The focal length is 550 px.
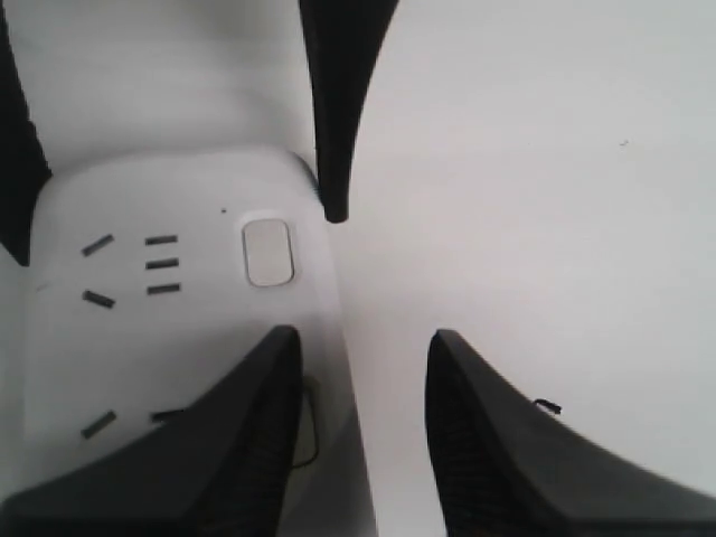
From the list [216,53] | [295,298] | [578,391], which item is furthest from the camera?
[216,53]

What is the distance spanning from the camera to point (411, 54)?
18.2 cm

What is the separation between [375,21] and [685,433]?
5.36 inches

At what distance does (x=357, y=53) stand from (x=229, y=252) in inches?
2.00

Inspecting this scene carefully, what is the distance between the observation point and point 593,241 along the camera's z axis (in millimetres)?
168

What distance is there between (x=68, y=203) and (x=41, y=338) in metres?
0.030

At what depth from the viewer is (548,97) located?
182 millimetres

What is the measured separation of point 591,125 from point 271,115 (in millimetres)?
103

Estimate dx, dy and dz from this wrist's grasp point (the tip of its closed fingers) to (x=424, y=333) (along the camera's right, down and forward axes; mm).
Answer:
(17, -9, 33)

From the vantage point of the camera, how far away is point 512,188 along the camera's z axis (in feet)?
0.559

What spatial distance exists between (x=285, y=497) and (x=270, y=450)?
23 mm

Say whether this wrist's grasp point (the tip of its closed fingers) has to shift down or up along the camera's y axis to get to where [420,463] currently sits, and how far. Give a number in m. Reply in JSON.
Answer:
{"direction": "down", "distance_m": 0.022}

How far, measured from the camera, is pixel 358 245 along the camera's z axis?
160mm

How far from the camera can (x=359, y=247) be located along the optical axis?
15.9 cm

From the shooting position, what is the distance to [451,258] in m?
0.161

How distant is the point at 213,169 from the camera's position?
12.9 cm

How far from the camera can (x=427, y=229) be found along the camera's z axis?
16.3 centimetres

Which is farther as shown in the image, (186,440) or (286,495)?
(286,495)

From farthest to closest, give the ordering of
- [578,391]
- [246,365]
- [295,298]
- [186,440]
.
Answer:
[578,391] → [295,298] → [246,365] → [186,440]

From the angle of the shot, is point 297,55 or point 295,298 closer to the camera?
point 295,298

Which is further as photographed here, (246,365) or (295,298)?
(295,298)

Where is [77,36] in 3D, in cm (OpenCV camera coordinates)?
(-8.5, -6.4, 17.0)

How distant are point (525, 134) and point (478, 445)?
0.123 metres

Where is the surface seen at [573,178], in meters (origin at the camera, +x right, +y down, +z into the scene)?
(0.068, -0.021, 0.174)

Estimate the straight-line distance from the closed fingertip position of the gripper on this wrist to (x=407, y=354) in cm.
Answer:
3.3

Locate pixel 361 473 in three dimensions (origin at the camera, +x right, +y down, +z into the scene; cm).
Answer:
(0.1, 4.7, 11.4)

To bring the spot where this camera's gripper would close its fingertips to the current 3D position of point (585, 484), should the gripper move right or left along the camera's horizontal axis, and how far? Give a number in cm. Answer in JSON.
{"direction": "right", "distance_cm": 2.4}
